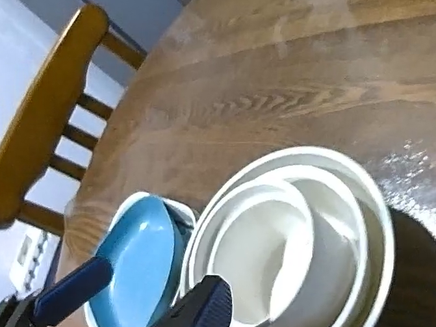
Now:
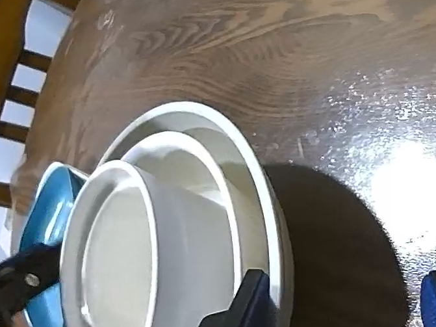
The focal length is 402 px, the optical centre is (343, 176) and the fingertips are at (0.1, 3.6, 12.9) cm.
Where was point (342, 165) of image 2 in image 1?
[409, 203]
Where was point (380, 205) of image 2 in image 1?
out of view
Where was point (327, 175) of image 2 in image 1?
[400, 211]
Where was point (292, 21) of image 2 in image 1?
[368, 102]
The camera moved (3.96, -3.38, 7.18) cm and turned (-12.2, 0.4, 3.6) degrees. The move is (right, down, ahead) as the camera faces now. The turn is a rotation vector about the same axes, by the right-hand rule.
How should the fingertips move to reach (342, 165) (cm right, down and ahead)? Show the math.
Same point in image 1: (409, 203)
Lens distortion: small
With the camera's turn undone = (409, 203) rotated by (12.2, -0.4, -3.6) degrees = (406, 113)
Shift in x = 406 - 342 = 64 px
Pixels from centre = 406 - 343 = 63 px
Depth = (focal length * move right - pixels from centre * move ahead) / shift = (402 * 3.96 - 63 * 7.18) / 64 = (1591.92 - 452.34) / 64 = 1139.58 / 64 = 17.8 cm
Right of the camera = (x - centre x) * depth / focal length = (342 - 343) * 17.8 / 402 = 0.0 cm
Down from the camera = (y - centre y) * depth / focal length = (165 - 176) * 17.8 / 402 = -0.5 cm
Offset = (right, down, depth) - fingertips = (0.0, -0.5, 17.8) - (0.1, 3.6, 12.9) = (-0.1, -4.1, 4.9) cm
Between the fingers? no
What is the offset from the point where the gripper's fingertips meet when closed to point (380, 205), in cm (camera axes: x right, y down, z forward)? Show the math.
Same point in image 1: out of view, so can't triangulate
Depth by eye ~ 15.8 cm
Right of the camera = (x - centre x) * depth / focal length = (380 - 343) * 15.8 / 402 = 1.5 cm
Down from the camera = (y - centre y) * depth / focal length = (205 - 176) * 15.8 / 402 = 1.1 cm
Offset = (right, down, depth) - fingertips = (1.5, 1.1, 15.8) - (0.1, 3.6, 12.9) = (1.4, -2.5, 2.9) cm
Between the fingers? no
